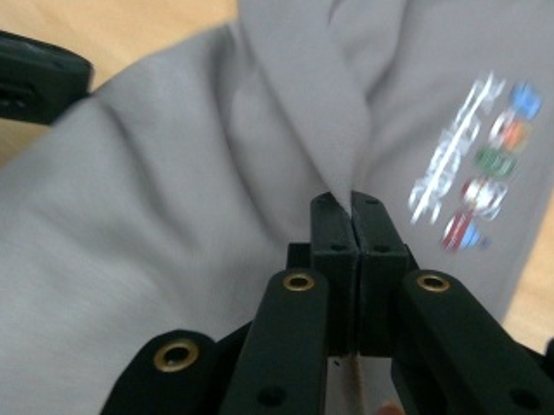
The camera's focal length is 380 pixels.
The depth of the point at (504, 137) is 0.165 m.
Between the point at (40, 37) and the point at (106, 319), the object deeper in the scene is the point at (40, 37).
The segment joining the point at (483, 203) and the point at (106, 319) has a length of 0.152 m.
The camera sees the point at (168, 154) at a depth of 0.177 m.
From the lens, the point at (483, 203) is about 0.147 m away.
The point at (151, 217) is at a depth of 0.167 m.
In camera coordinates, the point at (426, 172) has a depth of 0.159 m.
